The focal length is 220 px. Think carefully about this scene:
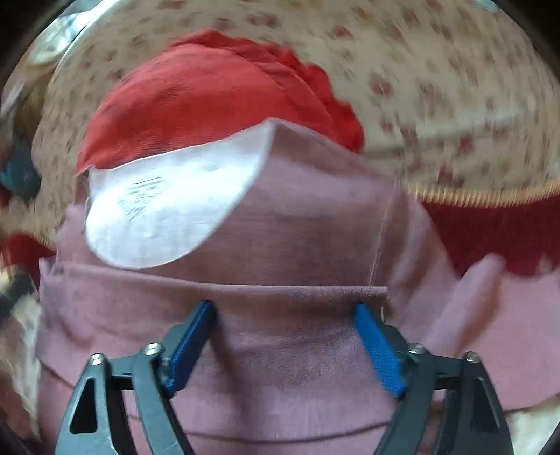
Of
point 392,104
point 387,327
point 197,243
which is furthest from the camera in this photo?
point 392,104

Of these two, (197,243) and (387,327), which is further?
(197,243)

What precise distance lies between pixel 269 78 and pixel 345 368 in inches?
7.68

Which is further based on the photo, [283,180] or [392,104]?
[392,104]

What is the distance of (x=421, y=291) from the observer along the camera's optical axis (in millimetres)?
116

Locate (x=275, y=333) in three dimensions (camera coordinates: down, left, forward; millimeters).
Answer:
(46, 3, 109)

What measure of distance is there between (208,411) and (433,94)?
0.341 m

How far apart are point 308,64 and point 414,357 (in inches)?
10.14

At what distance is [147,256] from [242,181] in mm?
71

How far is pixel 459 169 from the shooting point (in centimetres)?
17.2

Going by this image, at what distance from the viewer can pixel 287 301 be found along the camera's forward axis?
0.351 ft

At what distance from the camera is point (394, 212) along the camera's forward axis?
0.384 feet

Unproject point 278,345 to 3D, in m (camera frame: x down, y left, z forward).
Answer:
(0.053, 0.001, 0.109)

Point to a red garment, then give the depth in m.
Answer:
(209,98), 0.120 m

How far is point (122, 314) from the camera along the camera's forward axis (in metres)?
0.110

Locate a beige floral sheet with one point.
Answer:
[437, 87]

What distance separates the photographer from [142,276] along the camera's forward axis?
0.358 feet

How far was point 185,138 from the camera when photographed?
125mm

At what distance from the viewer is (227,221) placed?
0.359ft
